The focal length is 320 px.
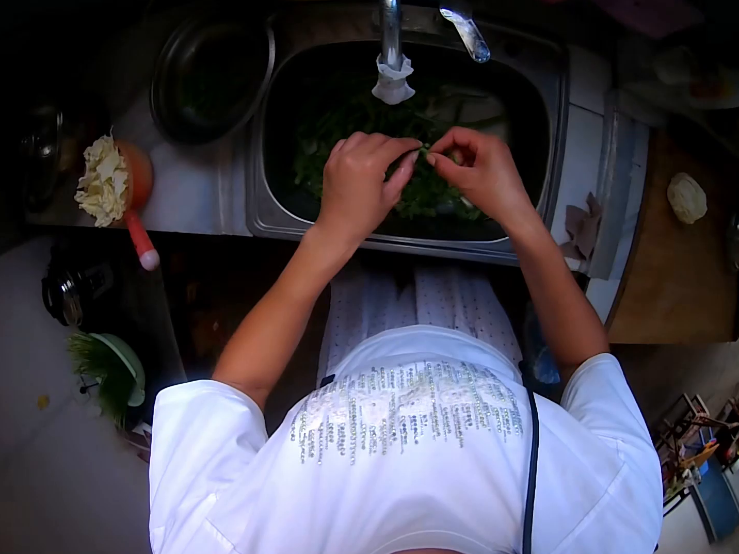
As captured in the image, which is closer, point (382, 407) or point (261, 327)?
point (382, 407)

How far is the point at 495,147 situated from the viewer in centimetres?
27.2

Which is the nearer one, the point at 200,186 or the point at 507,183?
the point at 507,183

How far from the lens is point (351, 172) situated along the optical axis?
280 mm

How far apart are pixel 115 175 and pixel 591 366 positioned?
758mm

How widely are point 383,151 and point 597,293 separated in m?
0.516

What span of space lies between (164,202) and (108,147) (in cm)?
17.4

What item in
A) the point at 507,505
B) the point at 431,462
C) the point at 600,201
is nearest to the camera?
the point at 507,505

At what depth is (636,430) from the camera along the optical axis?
0.175 metres

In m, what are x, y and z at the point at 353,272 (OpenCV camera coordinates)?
(-0.036, -0.011, 0.723)

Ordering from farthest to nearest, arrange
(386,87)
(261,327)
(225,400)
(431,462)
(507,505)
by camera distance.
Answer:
(261,327) → (225,400) → (386,87) → (431,462) → (507,505)

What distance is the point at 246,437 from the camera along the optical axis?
9.66 inches

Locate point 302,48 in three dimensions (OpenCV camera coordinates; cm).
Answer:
(-10.7, -36.7, 40.6)

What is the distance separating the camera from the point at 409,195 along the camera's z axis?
57.6 centimetres

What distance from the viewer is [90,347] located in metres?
0.788

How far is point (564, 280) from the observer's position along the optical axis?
11.22 inches

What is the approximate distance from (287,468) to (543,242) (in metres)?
0.301

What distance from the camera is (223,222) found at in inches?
21.33

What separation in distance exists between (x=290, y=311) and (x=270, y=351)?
0.050 metres

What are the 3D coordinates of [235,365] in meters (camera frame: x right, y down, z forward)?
(-0.148, 0.099, 0.321)

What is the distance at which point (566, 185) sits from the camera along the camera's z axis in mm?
453

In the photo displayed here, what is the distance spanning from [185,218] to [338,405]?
1.612ft
